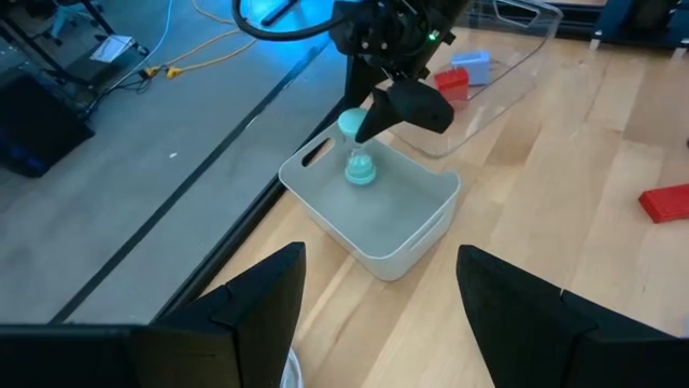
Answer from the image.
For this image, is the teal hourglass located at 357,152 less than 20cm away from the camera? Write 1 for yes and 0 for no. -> 0
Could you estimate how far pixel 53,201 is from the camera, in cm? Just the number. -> 200.8
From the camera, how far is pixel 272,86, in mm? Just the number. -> 2172
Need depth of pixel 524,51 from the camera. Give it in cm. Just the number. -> 59.3
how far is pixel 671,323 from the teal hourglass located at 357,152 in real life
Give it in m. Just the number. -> 0.372
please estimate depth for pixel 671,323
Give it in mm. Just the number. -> 324
